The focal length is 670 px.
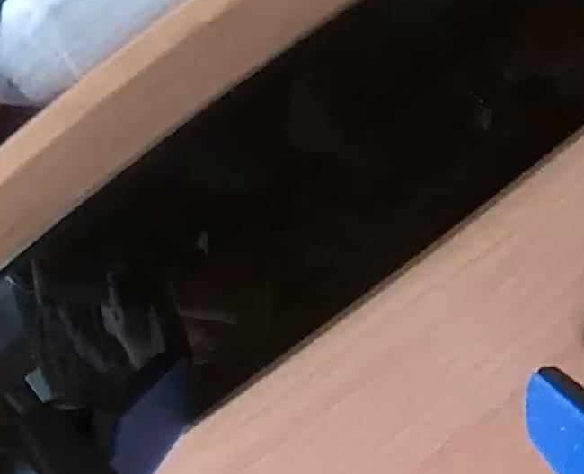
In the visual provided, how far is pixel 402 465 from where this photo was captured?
0.515 ft

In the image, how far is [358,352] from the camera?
15.2cm

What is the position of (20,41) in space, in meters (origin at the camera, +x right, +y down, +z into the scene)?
(-0.058, -0.040, 0.128)

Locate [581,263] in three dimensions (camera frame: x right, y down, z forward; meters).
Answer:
(0.070, 0.007, 0.152)

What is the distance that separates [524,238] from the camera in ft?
0.49

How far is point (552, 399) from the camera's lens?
12.3 cm

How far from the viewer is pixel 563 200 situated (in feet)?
0.49

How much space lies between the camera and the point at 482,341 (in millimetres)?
153

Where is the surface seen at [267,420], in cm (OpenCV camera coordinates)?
(-0.6, 4.3, 15.3)

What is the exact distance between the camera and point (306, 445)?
0.507 ft

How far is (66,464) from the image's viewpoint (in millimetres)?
80

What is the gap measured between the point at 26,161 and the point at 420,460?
0.12 metres

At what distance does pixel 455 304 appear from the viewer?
0.497 feet
